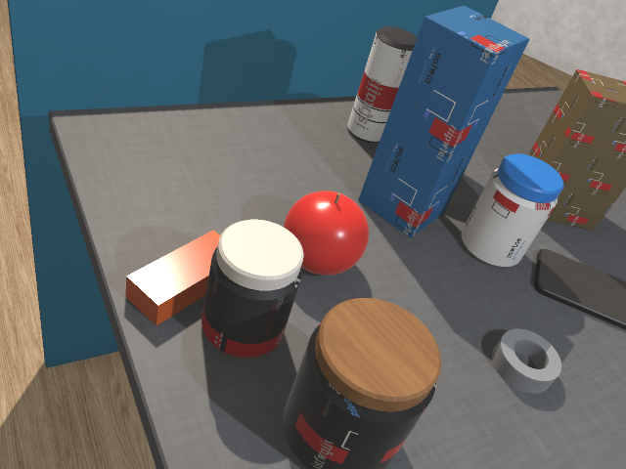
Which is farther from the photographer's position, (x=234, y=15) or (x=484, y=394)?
(x=234, y=15)

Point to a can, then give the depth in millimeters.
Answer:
[380,82], 704 millimeters

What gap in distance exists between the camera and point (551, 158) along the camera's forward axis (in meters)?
0.676

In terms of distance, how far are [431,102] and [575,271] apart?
0.836 feet

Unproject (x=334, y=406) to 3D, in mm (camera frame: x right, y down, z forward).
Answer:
(13, 105, 365)

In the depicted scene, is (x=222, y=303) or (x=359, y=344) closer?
(x=359, y=344)

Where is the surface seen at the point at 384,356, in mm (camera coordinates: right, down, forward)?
(45, 76, 374)

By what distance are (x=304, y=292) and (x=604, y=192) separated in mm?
388

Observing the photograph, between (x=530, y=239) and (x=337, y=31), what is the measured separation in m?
0.570

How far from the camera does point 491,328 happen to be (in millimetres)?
565

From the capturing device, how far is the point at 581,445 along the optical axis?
1.607 feet

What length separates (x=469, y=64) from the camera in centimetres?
51.9

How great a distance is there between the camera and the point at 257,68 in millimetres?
1001

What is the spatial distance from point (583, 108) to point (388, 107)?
0.216 meters

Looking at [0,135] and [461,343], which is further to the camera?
[0,135]

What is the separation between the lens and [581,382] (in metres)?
0.541

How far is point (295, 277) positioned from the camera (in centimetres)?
43.9

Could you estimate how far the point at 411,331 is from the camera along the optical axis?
39.4 centimetres
